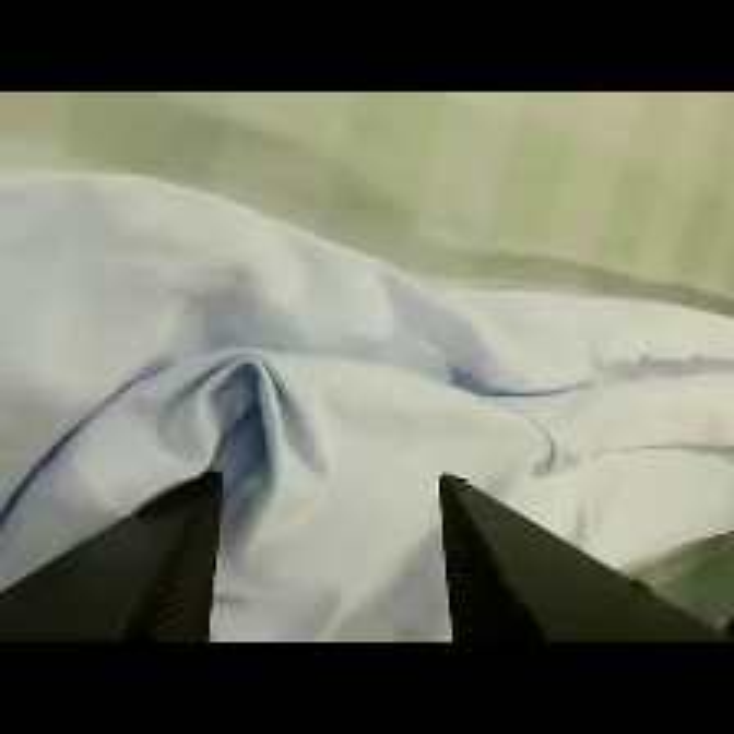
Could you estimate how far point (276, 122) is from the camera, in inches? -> 8.4 inches.
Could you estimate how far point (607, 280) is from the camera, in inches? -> 13.8 inches.
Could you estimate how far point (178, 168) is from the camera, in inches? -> 7.8 inches.
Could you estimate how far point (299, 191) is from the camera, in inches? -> 8.9 inches.
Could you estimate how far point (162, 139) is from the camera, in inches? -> 7.6 inches.
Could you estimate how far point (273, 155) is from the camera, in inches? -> 8.5 inches.
